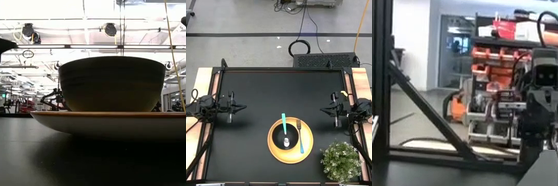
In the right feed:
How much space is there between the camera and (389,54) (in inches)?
29.83

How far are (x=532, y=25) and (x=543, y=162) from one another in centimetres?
261.3

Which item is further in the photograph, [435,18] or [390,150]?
[435,18]

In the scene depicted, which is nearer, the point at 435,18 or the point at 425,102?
the point at 425,102

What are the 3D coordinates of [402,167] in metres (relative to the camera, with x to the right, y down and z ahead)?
(-0.138, 0.170, 0.754)

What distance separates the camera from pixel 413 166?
0.76 metres

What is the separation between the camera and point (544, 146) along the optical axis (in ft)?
2.38

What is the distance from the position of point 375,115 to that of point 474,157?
0.24 meters

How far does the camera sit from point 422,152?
0.82 meters

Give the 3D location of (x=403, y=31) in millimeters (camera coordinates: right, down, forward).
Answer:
(-975, -1003, 5571)

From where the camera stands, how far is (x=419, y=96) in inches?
30.05

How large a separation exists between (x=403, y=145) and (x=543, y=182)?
2.835 feet

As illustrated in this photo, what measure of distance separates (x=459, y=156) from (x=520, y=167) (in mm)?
152

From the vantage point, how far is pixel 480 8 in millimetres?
5321

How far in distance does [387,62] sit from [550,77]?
0.38m

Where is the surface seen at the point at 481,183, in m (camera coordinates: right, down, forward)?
(0.035, 0.193, 0.671)

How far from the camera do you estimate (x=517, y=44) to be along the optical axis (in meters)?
2.41

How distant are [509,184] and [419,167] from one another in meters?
0.22

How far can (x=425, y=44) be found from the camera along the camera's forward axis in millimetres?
5479

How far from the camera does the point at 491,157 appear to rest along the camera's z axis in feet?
2.57
